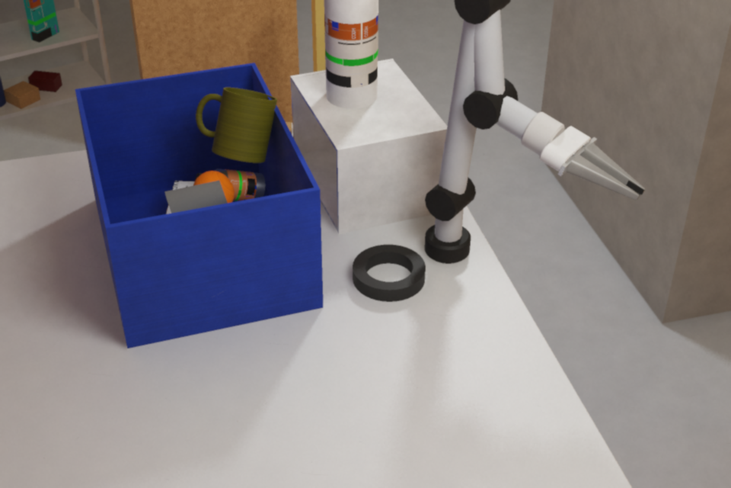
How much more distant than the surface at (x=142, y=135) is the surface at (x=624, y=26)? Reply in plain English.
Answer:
I'd say 0.87 m.
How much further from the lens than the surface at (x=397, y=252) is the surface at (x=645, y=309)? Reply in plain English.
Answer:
My estimate is 1.07 m.
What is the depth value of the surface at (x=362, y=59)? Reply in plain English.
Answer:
It's 1.74 m away.
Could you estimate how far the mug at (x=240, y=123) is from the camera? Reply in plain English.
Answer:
Depth: 1.65 m.
